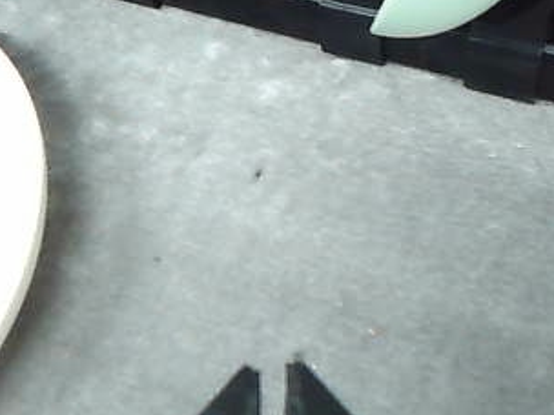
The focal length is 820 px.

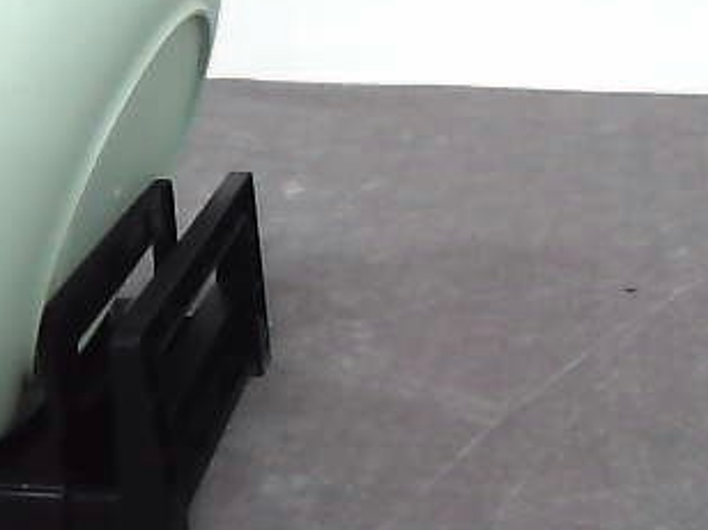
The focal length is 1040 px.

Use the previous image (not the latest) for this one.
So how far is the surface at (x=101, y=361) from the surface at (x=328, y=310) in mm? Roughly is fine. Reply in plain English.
Straight line: 72 millimeters.
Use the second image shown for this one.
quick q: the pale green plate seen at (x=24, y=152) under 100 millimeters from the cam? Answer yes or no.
no
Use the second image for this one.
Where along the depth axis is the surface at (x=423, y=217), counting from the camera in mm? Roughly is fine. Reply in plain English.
About 513 millimeters from the camera.
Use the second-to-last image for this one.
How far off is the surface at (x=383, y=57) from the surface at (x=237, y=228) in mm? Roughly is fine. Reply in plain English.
75 millimeters
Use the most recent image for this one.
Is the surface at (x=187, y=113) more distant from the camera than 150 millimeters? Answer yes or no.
yes
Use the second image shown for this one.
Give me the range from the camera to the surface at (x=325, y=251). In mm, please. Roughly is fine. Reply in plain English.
Somewhere near 482 millimeters.
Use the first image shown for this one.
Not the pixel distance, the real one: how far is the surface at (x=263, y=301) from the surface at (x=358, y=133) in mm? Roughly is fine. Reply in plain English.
Roughly 63 millimeters.
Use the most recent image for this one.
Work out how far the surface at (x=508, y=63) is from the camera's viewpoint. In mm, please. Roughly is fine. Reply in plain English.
Approximately 685 millimeters.
